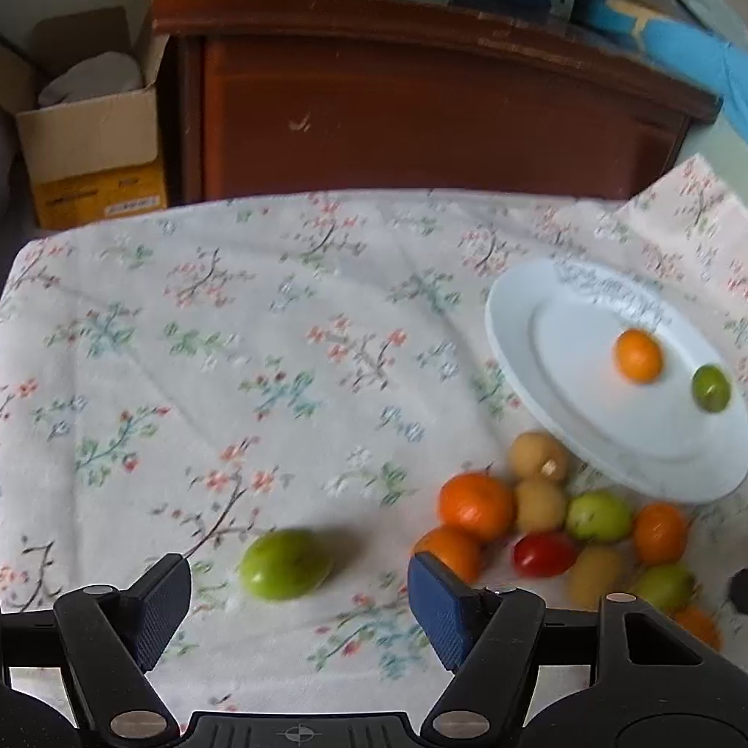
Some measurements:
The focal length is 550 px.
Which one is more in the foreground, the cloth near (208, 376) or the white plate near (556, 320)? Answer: cloth
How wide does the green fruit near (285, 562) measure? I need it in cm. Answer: 3.2
